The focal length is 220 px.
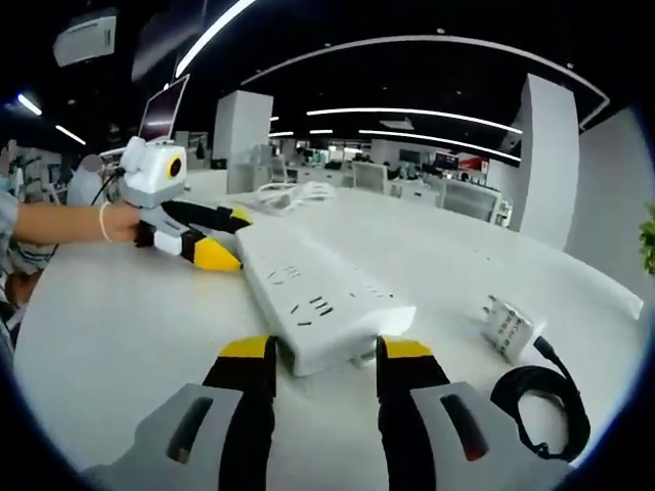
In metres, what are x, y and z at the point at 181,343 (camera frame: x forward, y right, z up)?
(0.116, -0.103, -0.071)

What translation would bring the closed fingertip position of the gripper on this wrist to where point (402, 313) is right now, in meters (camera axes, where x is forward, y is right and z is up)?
(0.006, 0.040, 0.008)

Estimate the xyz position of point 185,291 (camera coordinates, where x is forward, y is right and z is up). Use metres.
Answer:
(0.173, -0.136, -0.046)

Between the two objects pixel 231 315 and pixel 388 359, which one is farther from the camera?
pixel 231 315

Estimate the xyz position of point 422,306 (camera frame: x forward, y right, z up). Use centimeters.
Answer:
(19.5, 9.6, -6.3)

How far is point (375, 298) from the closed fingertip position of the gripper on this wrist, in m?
0.030

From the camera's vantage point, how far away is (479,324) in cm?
16.4

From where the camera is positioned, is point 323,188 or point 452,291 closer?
point 452,291

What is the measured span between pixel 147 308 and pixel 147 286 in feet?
0.126

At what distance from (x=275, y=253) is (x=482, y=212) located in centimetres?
144.4

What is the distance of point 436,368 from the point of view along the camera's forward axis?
0.073m

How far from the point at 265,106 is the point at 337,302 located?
4.724 meters

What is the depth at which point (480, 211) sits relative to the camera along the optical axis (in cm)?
114.8

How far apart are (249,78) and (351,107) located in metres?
2.308

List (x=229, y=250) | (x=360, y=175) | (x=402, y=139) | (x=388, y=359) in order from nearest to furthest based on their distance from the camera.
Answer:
(x=388, y=359), (x=229, y=250), (x=360, y=175), (x=402, y=139)

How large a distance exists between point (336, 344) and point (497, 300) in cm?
13.7

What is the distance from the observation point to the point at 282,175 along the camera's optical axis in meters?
3.132

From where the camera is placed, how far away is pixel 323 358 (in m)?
0.108

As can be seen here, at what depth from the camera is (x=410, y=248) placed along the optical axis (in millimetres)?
344

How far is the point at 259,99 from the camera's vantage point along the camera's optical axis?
3.530 meters

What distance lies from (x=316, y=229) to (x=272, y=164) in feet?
10.571

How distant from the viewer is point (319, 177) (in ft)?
9.073

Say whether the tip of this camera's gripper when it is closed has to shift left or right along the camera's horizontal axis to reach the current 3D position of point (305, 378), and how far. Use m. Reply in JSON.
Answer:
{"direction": "left", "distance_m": 0.024}

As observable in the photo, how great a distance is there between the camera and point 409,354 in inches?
3.42

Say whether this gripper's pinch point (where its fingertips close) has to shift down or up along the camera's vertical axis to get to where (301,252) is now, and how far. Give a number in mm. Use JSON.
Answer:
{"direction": "up", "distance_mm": 47}

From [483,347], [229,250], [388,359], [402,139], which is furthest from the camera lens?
[402,139]

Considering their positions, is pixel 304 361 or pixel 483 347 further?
pixel 483 347
